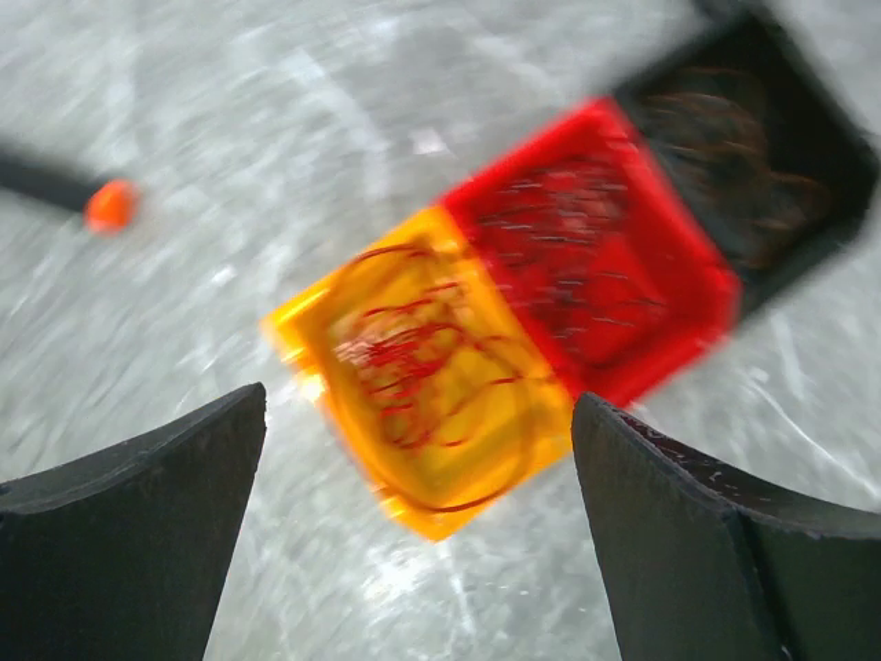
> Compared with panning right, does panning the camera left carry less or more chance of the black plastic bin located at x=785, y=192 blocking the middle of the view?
less
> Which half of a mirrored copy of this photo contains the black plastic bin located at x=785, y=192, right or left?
left
